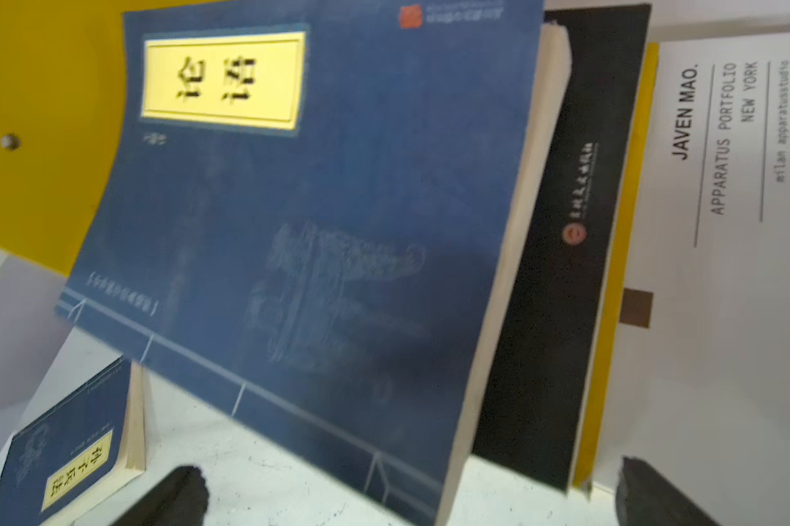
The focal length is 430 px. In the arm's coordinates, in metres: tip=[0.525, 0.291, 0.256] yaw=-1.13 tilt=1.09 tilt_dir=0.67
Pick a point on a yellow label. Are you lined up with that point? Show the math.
Yellow label: at (225, 79)
Going straight down, the gripper lands at: (418, 488)
Gap right in the picture ≈ -0.060 m
Gap up in the picture ≈ 0.127 m
Picture right, in the arm's axes = (cos(yaw), sin(yaw)) = (cos(-1.13), sin(-1.13)) = (0.427, -0.904)
Picture up, in the arm's axes = (-sin(yaw), cos(yaw)) = (0.904, 0.427)
Move = gap right × picture right + gap up × picture up = -0.060 × (0.427, -0.904) + 0.127 × (0.904, 0.427) = (0.089, 0.108) m
Goal = tip + move = (0.525, 0.291) + (0.089, 0.108) = (0.614, 0.399) m
Length of the move = √(0.089² + 0.108²) = 0.140 m
Lined up (within 0.02 m)? 0.140 ≥ 0.02, so no
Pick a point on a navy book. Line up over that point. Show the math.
Navy book: at (302, 252)
Going straight down, the gripper lands at: (418, 488)
Gap right in the picture ≈ -0.031 m
Gap up in the picture ≈ 0.061 m
Picture right, in the arm's axes = (cos(yaw), sin(yaw)) = (cos(-1.13), sin(-1.13)) = (0.427, -0.904)
Picture up, in the arm's axes = (-sin(yaw), cos(yaw)) = (0.904, 0.427)
Move = gap right × picture right + gap up × picture up = -0.031 × (0.427, -0.904) + 0.061 × (0.904, 0.427) = (0.042, 0.054) m
Goal = tip + move = (0.525, 0.291) + (0.042, 0.054) = (0.567, 0.345) m
Length of the move = √(0.042² + 0.054²) = 0.068 m
Lined up before the move (within 0.02 m)? 0.068 ≥ 0.02, so no
